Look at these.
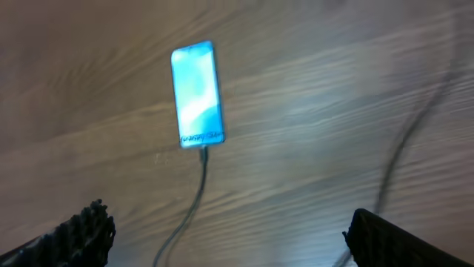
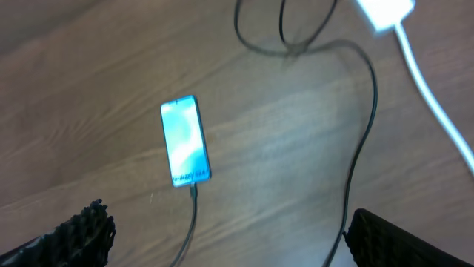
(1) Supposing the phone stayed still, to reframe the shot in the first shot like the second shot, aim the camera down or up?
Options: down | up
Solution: up
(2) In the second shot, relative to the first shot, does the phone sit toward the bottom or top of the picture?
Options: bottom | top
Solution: bottom
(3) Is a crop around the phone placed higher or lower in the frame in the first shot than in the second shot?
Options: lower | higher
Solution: higher
